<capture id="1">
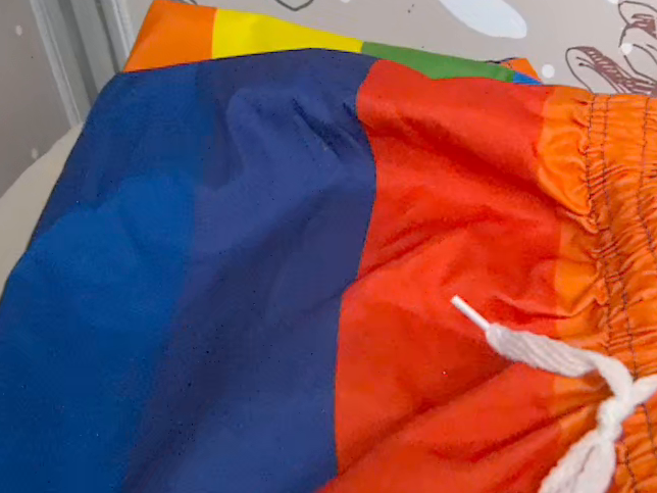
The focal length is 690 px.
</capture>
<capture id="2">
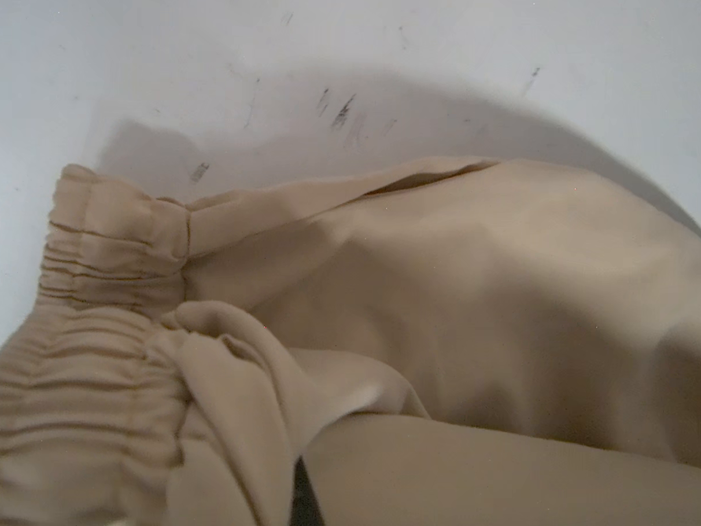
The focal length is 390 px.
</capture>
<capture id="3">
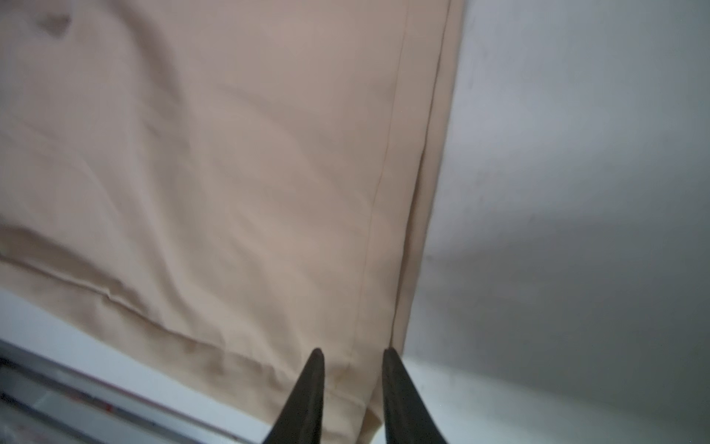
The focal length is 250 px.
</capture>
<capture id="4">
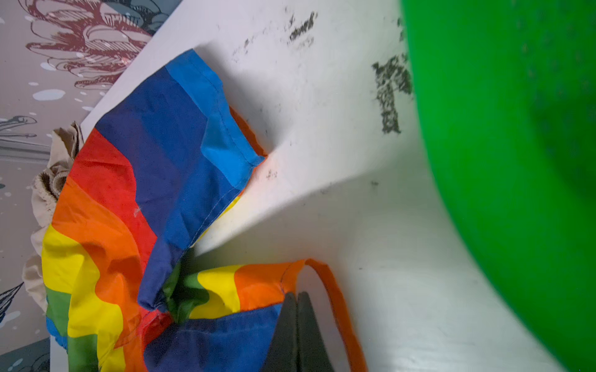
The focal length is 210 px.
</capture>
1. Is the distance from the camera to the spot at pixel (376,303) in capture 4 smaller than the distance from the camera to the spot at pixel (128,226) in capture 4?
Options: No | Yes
Yes
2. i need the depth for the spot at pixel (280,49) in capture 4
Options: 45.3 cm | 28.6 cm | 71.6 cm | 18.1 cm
18.1 cm
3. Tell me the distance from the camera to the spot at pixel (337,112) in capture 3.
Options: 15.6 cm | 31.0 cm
15.6 cm
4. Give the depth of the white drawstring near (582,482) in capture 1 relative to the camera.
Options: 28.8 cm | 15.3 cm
15.3 cm
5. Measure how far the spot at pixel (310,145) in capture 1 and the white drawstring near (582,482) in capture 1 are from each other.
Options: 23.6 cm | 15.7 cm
15.7 cm
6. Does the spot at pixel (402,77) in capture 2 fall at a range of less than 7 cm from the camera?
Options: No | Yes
No
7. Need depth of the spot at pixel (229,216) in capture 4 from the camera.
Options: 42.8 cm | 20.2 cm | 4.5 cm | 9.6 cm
20.2 cm
